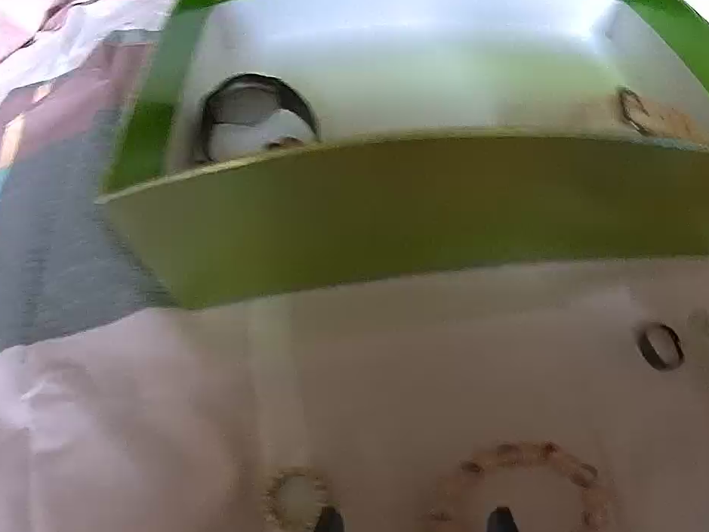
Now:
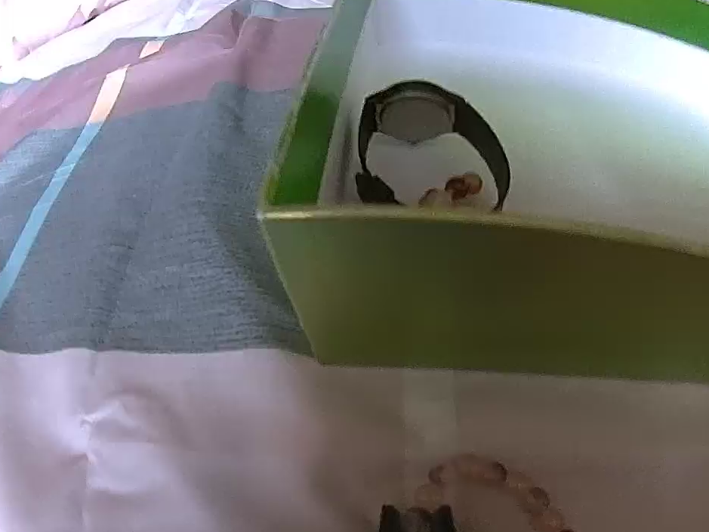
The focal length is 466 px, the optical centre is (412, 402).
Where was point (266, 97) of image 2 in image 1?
hidden
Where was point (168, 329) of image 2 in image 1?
[76, 314]
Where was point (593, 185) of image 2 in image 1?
[411, 121]
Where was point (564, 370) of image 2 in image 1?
[379, 272]
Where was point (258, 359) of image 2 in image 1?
[141, 318]
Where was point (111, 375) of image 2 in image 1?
[38, 359]
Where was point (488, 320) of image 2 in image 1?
[286, 239]
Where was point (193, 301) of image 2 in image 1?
[93, 288]
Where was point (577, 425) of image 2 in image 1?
[399, 314]
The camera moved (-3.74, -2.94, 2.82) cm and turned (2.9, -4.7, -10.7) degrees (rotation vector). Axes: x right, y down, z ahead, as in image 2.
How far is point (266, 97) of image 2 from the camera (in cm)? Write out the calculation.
Same point in image 1: hidden, so can't triangulate
Depth ≈ 18.9 cm
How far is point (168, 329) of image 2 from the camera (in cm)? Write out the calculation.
Same point in image 1: (76, 314)
Lens distortion: too large to triangulate
Depth ≈ 14.5 cm
